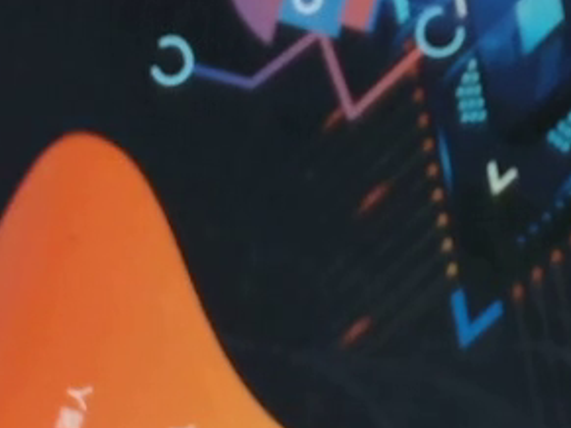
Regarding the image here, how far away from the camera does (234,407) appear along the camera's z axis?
16.7cm

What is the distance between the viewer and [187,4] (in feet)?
0.555

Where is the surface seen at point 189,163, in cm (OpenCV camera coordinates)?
(-1.3, -0.7, 16.9)

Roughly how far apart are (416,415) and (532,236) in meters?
0.029

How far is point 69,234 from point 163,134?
2.1 cm

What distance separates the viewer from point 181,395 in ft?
0.558

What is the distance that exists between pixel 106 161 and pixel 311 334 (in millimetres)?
39

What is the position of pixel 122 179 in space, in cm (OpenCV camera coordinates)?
(-2.3, -0.5, 17.3)

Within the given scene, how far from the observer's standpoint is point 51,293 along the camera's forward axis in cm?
17.8

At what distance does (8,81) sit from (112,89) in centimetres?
1.7

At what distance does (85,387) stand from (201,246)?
2.8 cm

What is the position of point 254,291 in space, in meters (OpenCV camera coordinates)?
(-0.004, 0.011, 0.166)

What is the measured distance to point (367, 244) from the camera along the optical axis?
0.160 metres

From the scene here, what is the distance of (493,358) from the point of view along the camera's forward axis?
0.505 feet

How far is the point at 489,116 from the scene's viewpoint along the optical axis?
154mm

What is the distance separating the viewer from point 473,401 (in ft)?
0.508

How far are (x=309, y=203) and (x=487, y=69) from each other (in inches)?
1.17

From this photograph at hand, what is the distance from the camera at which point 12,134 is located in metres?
0.180
